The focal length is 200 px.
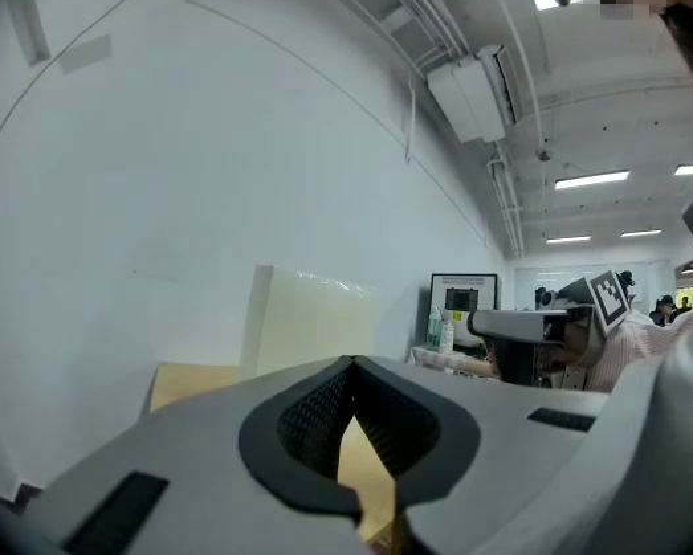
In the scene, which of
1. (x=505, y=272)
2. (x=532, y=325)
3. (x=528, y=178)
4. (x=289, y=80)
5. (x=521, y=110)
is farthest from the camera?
(x=505, y=272)

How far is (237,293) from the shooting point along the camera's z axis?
0.610 meters

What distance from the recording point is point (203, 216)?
51.7 cm

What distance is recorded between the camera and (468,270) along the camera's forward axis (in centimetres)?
210.1

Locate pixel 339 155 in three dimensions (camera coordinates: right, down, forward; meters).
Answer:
(-0.036, -0.566, 0.829)

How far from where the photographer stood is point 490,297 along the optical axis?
939mm

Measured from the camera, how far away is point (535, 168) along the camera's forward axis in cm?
228.8

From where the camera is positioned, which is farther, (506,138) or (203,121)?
(506,138)

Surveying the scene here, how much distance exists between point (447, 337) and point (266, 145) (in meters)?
1.224

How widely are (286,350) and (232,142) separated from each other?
687 mm

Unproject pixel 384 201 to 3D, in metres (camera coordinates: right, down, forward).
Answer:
(0.213, -0.420, 1.048)

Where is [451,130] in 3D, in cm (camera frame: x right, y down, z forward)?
(120.5, -168.8, 177.4)

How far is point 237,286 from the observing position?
608mm

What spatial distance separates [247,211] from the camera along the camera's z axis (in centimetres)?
60.4

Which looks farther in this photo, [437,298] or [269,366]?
[437,298]

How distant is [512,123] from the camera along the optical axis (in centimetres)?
126.2

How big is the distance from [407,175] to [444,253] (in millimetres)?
765

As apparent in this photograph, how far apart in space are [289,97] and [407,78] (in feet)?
4.582

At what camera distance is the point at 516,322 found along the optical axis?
0.154 m

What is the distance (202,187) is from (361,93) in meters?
1.030

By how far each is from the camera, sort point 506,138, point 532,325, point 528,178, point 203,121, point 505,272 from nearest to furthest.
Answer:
point 532,325
point 203,121
point 506,138
point 528,178
point 505,272

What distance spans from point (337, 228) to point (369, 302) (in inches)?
22.09
